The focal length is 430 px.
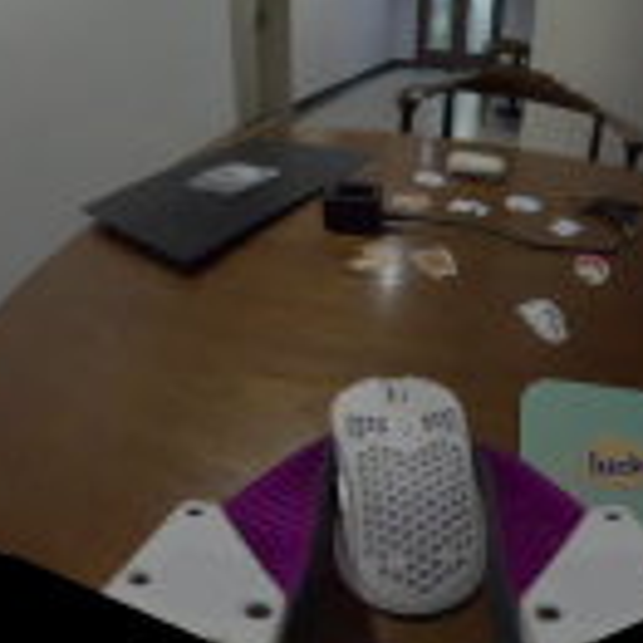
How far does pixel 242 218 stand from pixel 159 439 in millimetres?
238

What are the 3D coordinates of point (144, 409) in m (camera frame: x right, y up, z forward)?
(-0.110, -0.054, 0.243)

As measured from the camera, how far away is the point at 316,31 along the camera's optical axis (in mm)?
3586

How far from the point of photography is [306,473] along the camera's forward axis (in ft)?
0.428

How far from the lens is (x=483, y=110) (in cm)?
360.2

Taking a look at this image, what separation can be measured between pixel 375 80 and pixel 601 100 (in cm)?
477.5

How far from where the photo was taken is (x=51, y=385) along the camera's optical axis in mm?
261

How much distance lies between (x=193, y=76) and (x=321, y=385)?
106.86 inches

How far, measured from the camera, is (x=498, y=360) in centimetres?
25.1

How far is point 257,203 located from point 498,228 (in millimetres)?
241

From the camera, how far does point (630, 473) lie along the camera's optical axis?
172 mm

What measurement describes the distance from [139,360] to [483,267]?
0.272m

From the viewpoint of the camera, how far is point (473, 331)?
0.893ft

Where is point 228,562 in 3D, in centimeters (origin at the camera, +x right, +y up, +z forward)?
(-2.3, -5.4, 8.5)

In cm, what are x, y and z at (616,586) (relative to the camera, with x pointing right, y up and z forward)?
(5.6, -5.7, 5.9)

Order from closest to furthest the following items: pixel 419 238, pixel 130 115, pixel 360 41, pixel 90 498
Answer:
pixel 90 498, pixel 419 238, pixel 130 115, pixel 360 41

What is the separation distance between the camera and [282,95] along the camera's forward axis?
3491mm

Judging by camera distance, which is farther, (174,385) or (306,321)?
(306,321)

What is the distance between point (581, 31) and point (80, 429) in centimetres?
168.1

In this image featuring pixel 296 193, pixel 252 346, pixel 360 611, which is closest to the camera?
pixel 360 611

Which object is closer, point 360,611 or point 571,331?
point 360,611

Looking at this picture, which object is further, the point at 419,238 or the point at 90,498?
the point at 419,238

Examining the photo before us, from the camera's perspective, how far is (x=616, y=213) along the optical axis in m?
0.380
